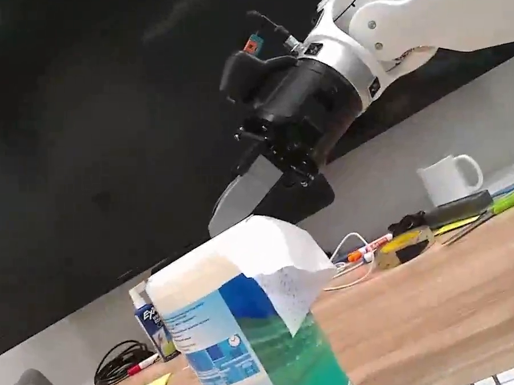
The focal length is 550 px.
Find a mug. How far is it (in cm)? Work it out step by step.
Location: (448, 183)
Edge pixels: (426, 190), (479, 166)
Span in the image = √((479 - 426)² + (190 - 166)²) = 58 px
Physical span ≈ 11.5 cm
Distance from the camera = focal length · physical span / span in the image = 550 · 11.5 / 58 = 109.1 cm
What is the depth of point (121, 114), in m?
1.26
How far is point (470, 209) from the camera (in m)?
0.94
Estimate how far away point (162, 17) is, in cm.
117.5
